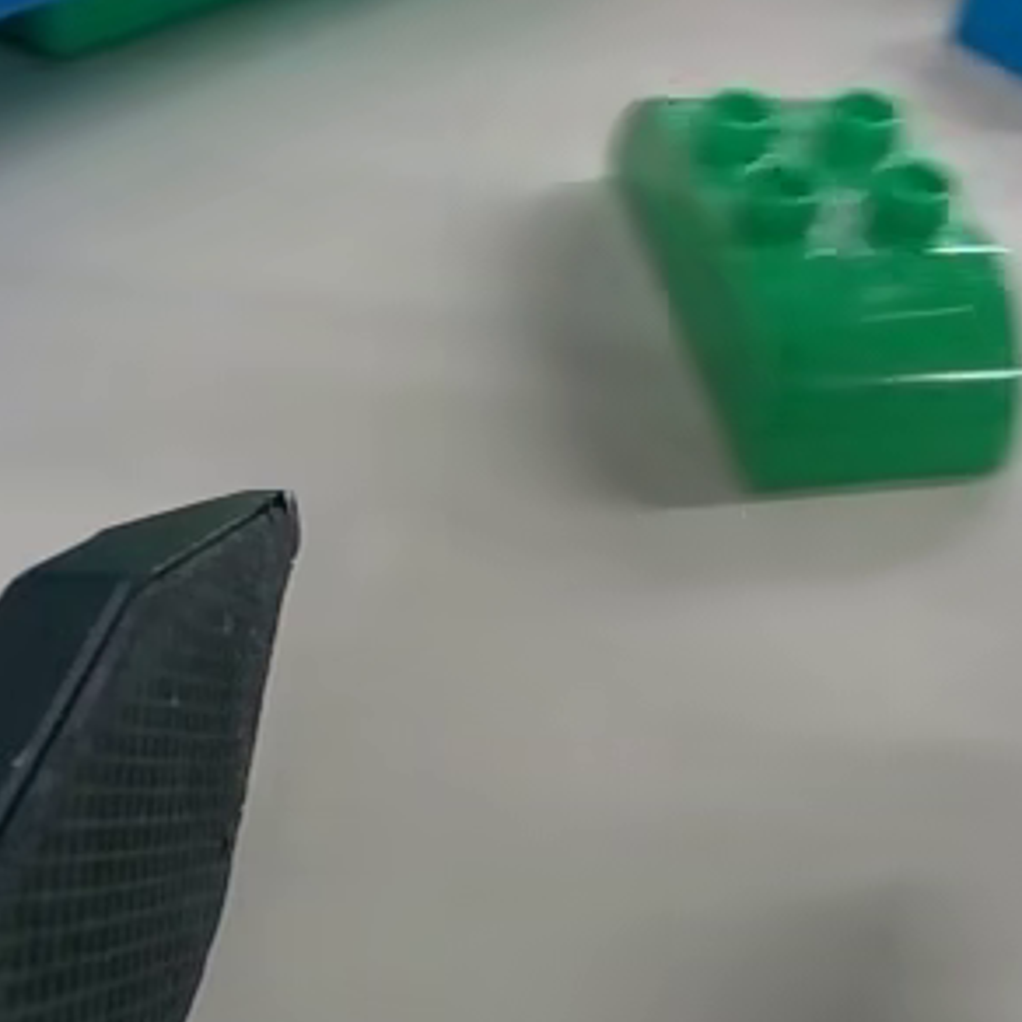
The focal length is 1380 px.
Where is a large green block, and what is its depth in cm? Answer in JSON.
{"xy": [820, 285], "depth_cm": 14.7}
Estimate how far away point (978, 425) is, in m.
0.149
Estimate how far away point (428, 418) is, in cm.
15.0
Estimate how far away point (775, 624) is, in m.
0.134
